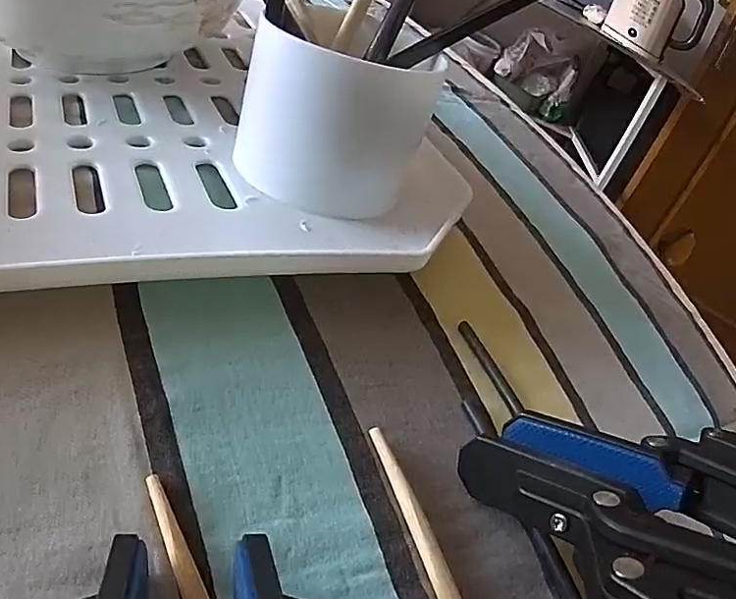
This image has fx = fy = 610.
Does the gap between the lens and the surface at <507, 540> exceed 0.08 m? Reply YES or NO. YES.
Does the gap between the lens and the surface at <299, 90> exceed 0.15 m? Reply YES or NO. YES.
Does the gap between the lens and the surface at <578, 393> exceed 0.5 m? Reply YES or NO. NO.
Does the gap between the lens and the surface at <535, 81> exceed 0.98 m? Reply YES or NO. YES.
